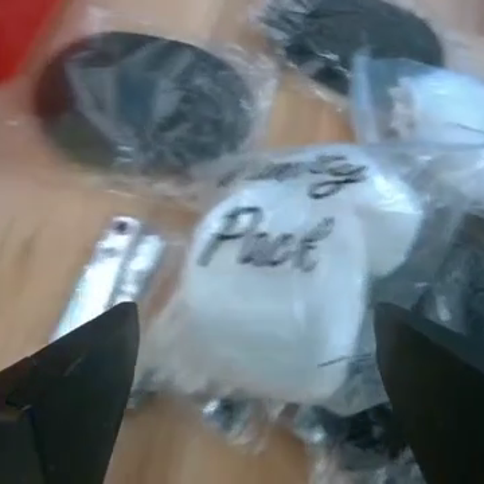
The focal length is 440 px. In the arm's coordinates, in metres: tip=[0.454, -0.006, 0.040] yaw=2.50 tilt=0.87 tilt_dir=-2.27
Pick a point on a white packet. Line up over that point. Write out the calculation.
White packet: at (295, 274)
Where the gripper would land: (263, 322)
Error right in the image ≈ 0.008 m
Error up in the image ≈ 0.011 m
Image right, in the arm's axes = (cos(yaw), sin(yaw)) = (cos(2.50), sin(2.50)) = (-0.801, 0.598)
Image up, in the arm's axes = (-sin(yaw), cos(yaw)) = (-0.598, -0.801)
Move = error right * image right + error up * image up = 0.008 * (-0.801, 0.598) + 0.011 * (-0.598, -0.801) = (-0.013, -0.004) m
Target = tip + move = (0.454, -0.006) + (-0.013, -0.004) = (0.441, -0.010) m
Distance to move = sqrt((-0.013)^2 + (-0.004)^2) = 0.014 m
Lined up already (within 0.02 m)? 0.014 < 0.02, so yes
